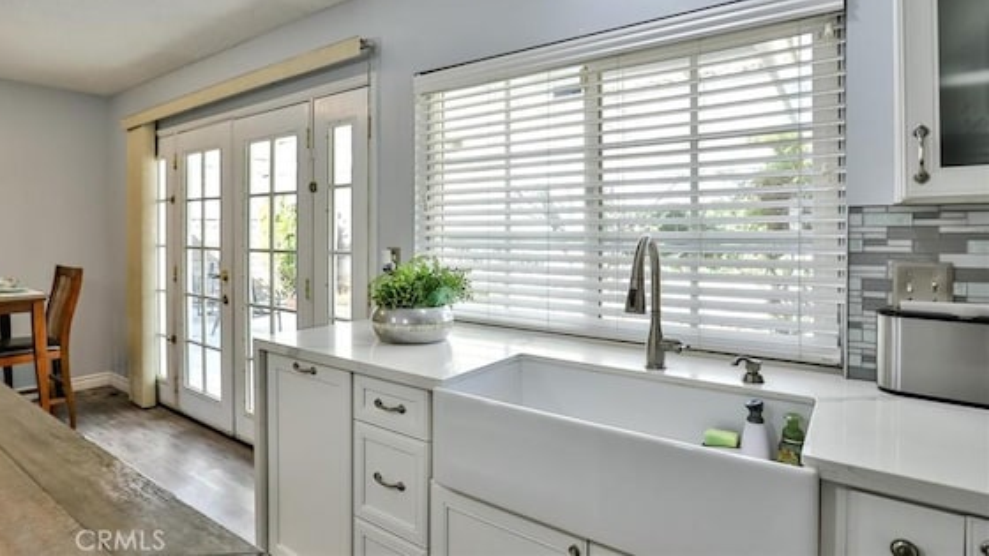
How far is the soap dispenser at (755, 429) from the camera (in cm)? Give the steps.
Endpoints: (756, 398), (756, 458)
Real size ≈ 13.4 cm
Size in the image = 458 - 398 = 60 px
Focal length ≈ 570 px
Distance = focal length × real size / size in the image = 570 × 13.4 / 60 = 127.3 cm
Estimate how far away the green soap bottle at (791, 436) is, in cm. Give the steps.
Endpoints: (795, 413), (788, 464)
Real size ≈ 11.2 cm
Size in the image = √((795 - 788)² + (464 - 413)²) = 51 px
Distance = focal length × real size / size in the image = 570 × 11.2 / 51 = 125.2 cm
